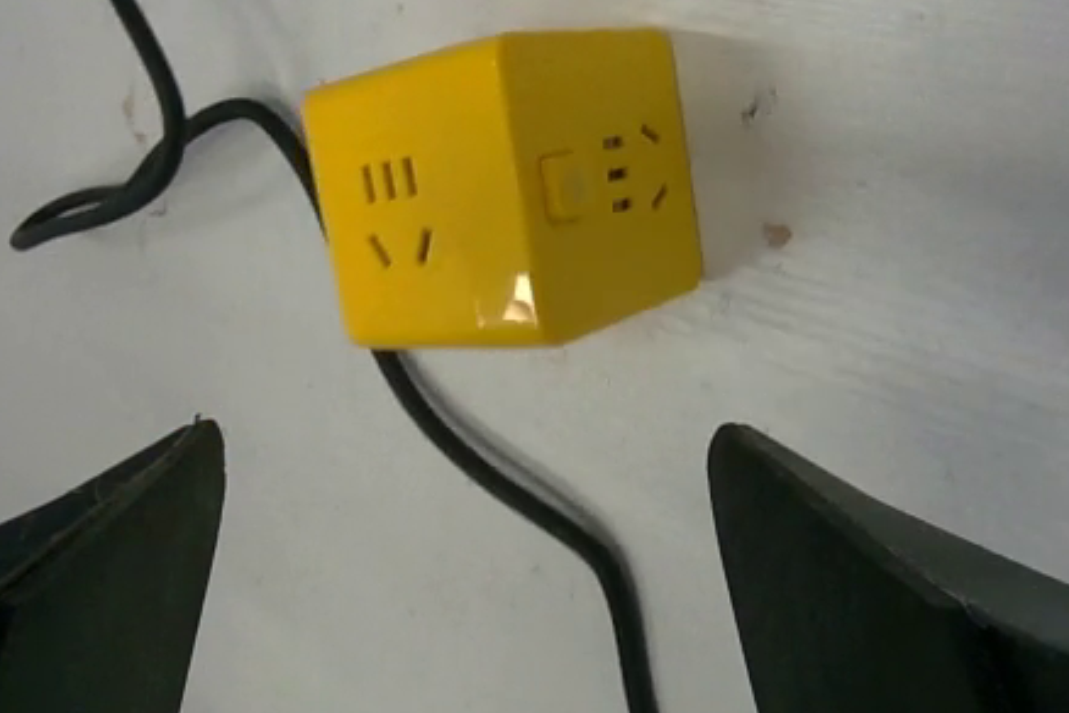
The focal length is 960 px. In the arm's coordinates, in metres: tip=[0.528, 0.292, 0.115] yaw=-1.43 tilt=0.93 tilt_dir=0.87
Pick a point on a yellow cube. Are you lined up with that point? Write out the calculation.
Yellow cube: pixel (501, 177)
Spot straight below the gripper: (751, 331)
Error right in the picture ~ -0.022 m
Error up in the picture ~ 0.037 m
Picture right, in the arm's axes = (cos(yaw), sin(yaw)) = (cos(-1.43), sin(-1.43)) = (0.140, -0.990)
Picture up, in the arm's axes = (-sin(yaw), cos(yaw)) = (0.990, 0.140)
Move = error right * picture right + error up * picture up = -0.022 * (0.140, -0.990) + 0.037 * (0.990, 0.140) = (0.034, 0.027) m
Target = tip + move = (0.528, 0.292) + (0.034, 0.027) = (0.562, 0.319) m
Distance to move = sqrt(0.034**2 + 0.027**2) = 0.043 m
Lined up (within 0.02 m)? 0.043 >= 0.02, so no
